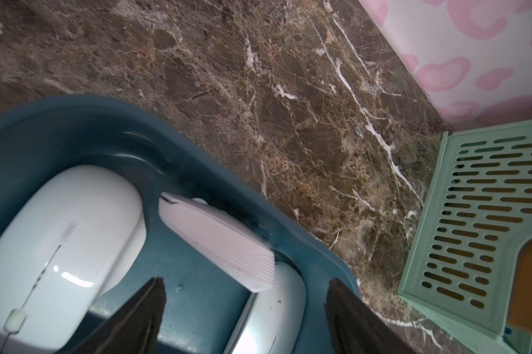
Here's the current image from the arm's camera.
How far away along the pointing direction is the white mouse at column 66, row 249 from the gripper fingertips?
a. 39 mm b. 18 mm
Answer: b. 18 mm
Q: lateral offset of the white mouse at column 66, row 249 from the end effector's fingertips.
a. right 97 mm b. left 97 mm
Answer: b. left 97 mm
